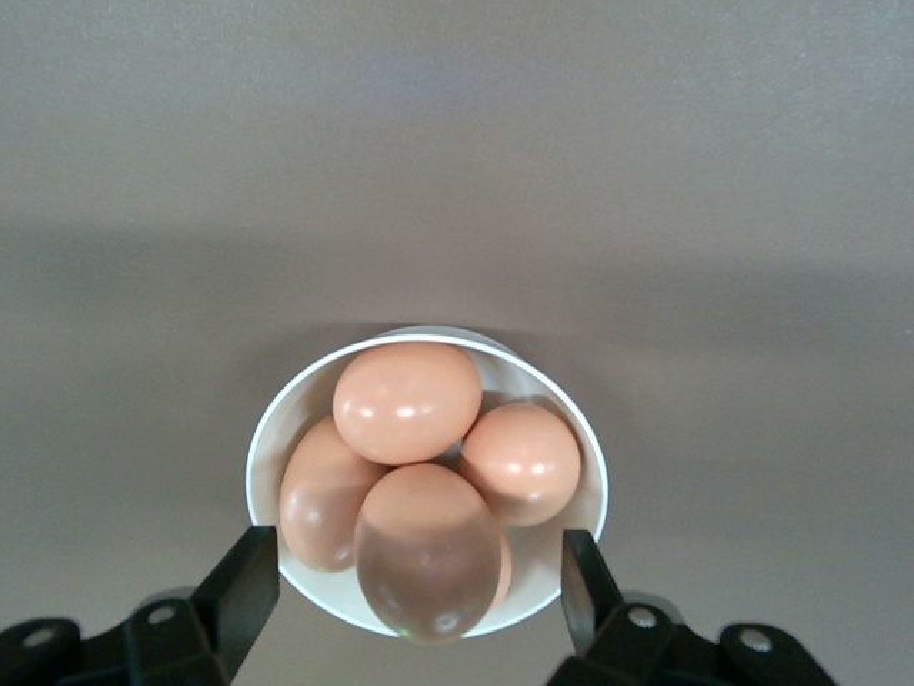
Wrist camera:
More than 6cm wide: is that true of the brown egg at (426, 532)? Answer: No.
